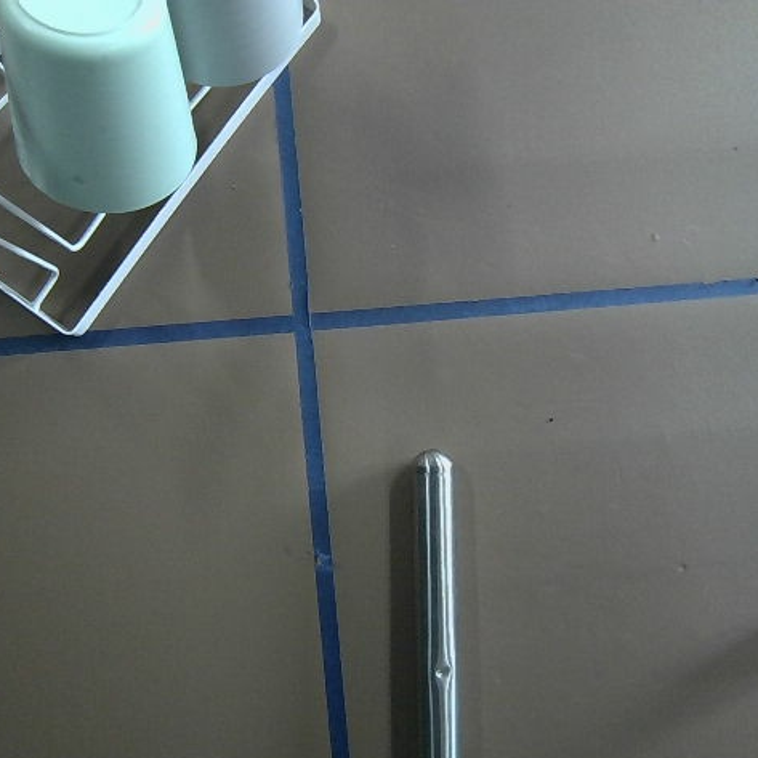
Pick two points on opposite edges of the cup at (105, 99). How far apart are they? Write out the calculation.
True size ≈ 6.7 cm
Edge pixels: (12, 113), (185, 88)
Size in the image = √((185 - 12)² + (113 - 88)²) = 175 px
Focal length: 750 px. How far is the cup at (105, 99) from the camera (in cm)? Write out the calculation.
Depth = focal length · true size / size in the image = 750 · 6.7 / 175 = 28.7 cm
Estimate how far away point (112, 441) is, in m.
0.409
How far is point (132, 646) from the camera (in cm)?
40.9
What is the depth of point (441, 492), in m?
0.404
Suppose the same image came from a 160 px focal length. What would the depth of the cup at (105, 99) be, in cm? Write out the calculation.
Depth = focal length · true size / size in the image = 160 · 6.7 / 175 = 6.1 cm
